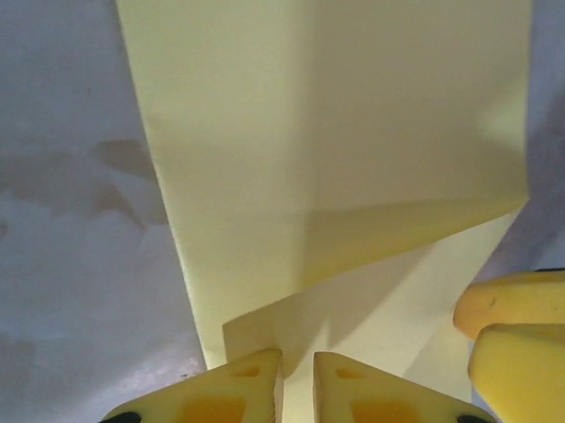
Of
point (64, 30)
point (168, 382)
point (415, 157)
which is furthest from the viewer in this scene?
point (415, 157)

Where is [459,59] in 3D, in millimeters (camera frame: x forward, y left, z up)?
(133, -57, 49)

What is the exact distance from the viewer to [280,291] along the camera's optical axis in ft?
0.38

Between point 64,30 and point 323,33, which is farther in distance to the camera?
point 323,33

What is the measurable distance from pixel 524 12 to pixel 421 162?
66 mm

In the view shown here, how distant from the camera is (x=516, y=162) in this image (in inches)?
6.04

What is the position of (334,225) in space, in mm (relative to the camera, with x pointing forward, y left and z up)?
(121, -15, -4)

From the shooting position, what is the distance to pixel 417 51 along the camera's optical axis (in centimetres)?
12.4

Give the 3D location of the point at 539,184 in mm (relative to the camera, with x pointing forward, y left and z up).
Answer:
(162, -103, 11)

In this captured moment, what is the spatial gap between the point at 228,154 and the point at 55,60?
4.0cm

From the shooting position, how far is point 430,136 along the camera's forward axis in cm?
13.3

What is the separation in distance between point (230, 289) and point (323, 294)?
0.03 meters

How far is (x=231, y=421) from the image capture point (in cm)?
7.2

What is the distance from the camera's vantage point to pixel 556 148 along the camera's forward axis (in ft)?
0.54

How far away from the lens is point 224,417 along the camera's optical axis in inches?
2.82

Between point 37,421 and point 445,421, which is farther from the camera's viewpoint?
point 37,421

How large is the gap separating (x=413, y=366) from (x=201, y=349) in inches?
3.19

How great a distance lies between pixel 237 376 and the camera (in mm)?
77

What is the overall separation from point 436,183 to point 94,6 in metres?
0.11

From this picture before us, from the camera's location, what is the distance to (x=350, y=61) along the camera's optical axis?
0.12m

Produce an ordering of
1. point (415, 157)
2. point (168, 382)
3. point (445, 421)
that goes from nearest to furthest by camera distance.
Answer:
point (445, 421) → point (168, 382) → point (415, 157)

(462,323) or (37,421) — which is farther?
(462,323)

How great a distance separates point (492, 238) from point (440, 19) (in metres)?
0.08
